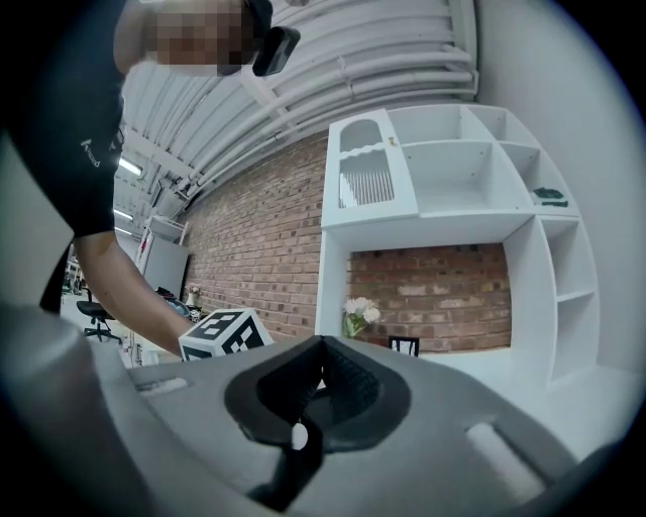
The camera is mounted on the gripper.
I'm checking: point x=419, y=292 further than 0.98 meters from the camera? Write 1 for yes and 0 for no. 0
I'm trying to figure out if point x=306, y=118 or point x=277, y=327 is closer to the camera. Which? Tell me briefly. point x=277, y=327
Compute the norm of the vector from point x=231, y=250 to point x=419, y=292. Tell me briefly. Close to 1.484 meters.
